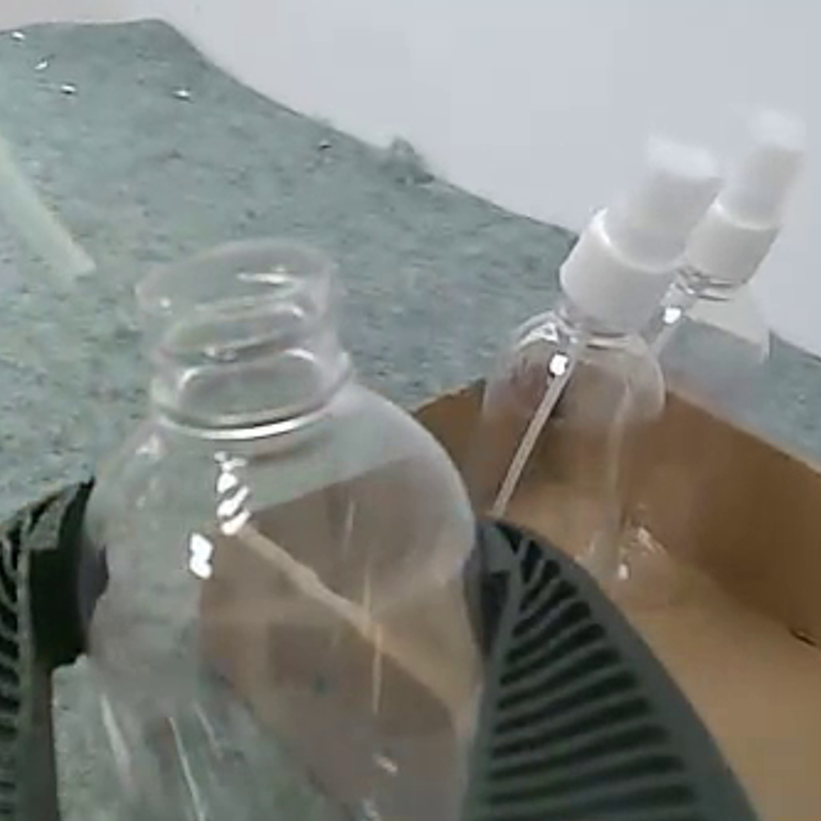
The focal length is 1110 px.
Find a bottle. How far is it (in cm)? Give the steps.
Position in the image: (284, 637)
Endpoints: (94, 568), (467, 568)
Size in the image = 467 - 94 = 373 px
Physical size ≈ 3.9 cm
Distance from the camera = focal length × physical size / size in the image = 1110 × 3.9 / 373 = 11.6 cm
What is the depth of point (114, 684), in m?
0.12
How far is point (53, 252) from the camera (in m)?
0.47
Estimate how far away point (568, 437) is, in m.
0.28
